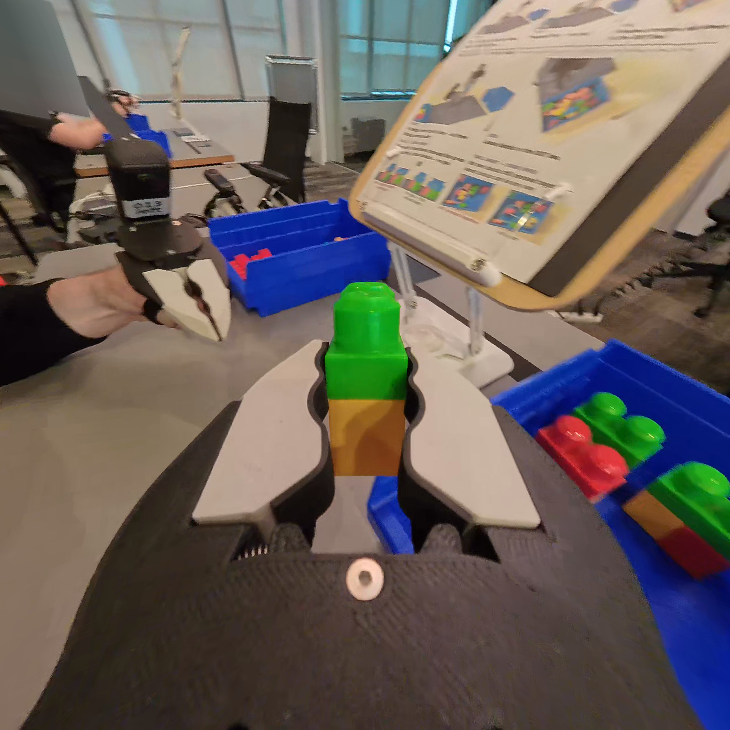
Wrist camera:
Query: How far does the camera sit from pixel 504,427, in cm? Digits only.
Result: 8.5
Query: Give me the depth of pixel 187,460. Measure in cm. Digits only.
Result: 7.5
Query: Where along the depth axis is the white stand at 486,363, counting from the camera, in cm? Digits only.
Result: 43.0
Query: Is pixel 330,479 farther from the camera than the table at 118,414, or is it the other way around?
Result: table at 118,414
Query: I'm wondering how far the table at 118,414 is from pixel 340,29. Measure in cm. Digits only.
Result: 600.2
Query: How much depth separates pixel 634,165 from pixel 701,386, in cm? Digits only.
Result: 3.6
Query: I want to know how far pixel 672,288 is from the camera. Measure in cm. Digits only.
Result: 217.3
